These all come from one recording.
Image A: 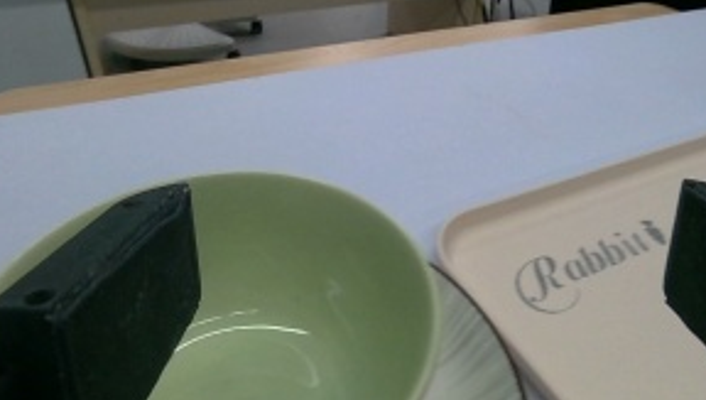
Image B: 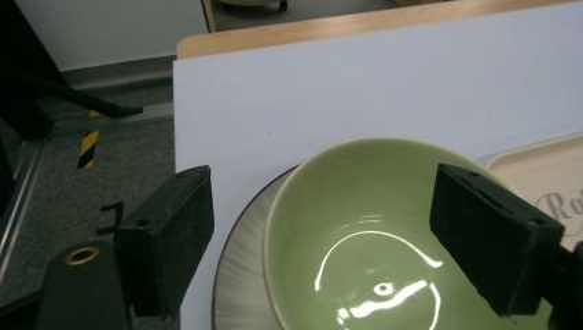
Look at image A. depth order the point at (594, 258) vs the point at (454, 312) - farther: the point at (594, 258)
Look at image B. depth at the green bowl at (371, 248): 7.2 inches
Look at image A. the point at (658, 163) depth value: 12.9 inches
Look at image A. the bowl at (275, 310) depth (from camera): 8.1 inches
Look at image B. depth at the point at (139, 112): 49.5 inches
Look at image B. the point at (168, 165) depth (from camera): 42.0 inches
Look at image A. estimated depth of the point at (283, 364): 7.8 inches
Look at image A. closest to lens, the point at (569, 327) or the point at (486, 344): the point at (486, 344)
